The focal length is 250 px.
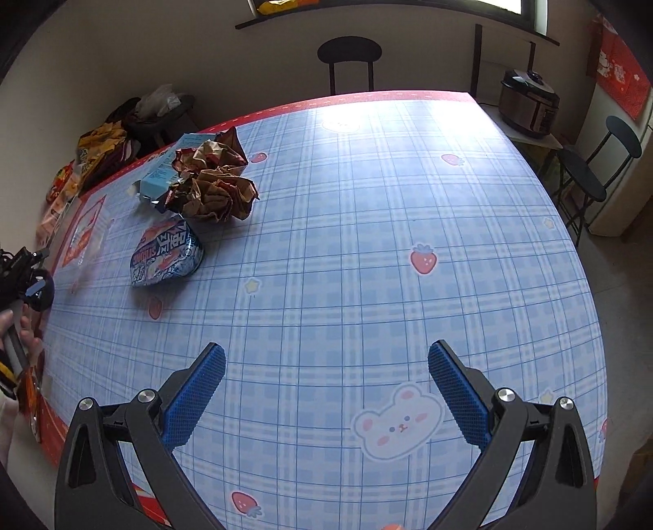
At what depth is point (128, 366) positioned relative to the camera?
21.7 centimetres

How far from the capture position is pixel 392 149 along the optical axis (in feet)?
0.959

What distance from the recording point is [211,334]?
219 mm

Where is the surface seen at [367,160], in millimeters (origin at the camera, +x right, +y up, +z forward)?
(52, 138, 289)

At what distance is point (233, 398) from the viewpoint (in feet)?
0.612

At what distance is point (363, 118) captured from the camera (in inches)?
13.38

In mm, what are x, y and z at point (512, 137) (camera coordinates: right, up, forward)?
(756, 540, 691)

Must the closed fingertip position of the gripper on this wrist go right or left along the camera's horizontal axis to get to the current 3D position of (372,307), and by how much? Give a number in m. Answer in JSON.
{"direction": "right", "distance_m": 0.037}

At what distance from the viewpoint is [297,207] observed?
0.271 meters

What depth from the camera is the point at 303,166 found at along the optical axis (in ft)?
1.002

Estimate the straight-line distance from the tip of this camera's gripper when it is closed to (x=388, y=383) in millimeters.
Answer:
80

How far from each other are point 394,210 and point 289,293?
133 millimetres

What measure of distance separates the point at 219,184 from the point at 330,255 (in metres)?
0.144

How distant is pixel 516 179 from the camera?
0.773 ft

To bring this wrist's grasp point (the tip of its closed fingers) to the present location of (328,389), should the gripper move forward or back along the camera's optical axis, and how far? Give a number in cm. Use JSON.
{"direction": "forward", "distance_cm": 5.0}

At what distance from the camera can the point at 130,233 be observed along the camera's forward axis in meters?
0.331

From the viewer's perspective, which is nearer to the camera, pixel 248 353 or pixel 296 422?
pixel 296 422

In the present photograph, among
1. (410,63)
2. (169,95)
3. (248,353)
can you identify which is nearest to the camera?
(248,353)

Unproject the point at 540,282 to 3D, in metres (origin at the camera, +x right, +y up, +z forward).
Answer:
(0.209, -0.011, 0.176)

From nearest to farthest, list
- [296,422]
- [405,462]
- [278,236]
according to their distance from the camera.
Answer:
1. [405,462]
2. [296,422]
3. [278,236]

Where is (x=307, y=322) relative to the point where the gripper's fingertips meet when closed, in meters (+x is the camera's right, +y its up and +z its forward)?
(-0.016, -0.007, 0.079)

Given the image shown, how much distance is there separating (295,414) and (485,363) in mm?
157

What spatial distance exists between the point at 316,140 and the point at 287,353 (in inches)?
11.45

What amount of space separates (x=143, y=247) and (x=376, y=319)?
29.5 centimetres

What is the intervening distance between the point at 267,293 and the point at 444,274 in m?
0.161

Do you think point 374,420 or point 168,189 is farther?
point 168,189
